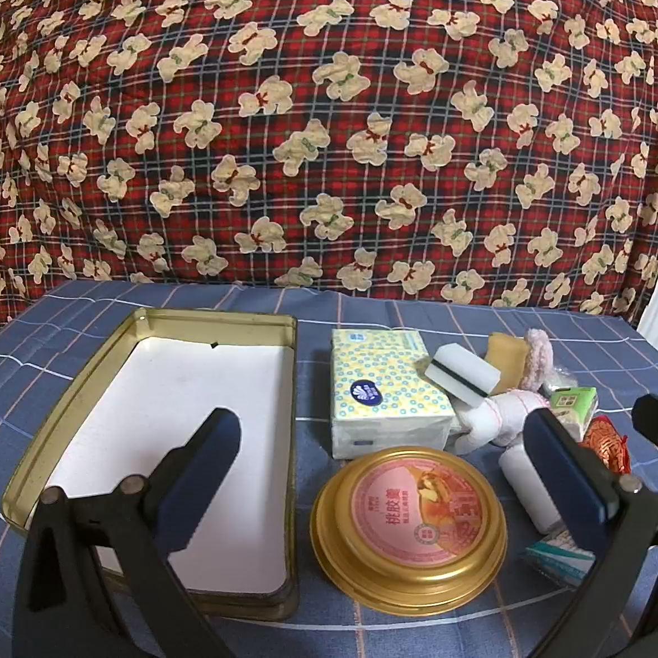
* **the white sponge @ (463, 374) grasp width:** 5.3 cm.
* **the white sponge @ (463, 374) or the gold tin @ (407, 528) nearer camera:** The gold tin.
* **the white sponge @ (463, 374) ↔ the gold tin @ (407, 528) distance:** 13.1 cm.
